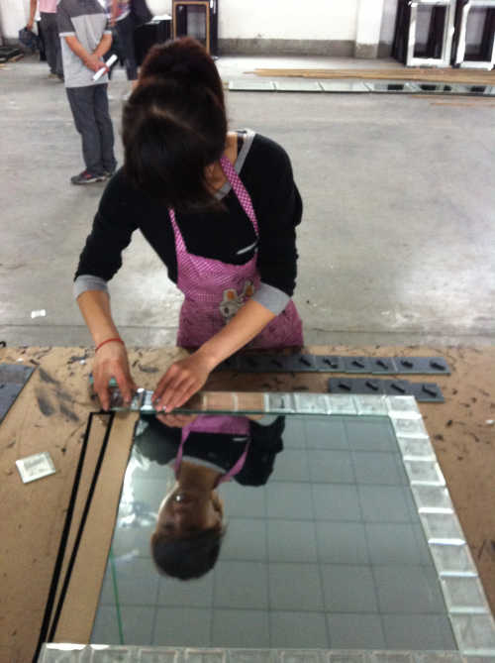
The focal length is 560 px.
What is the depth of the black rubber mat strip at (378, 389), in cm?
122.3
